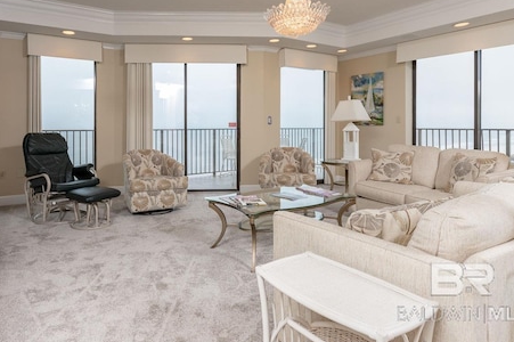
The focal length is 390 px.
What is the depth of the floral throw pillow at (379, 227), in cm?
161.0
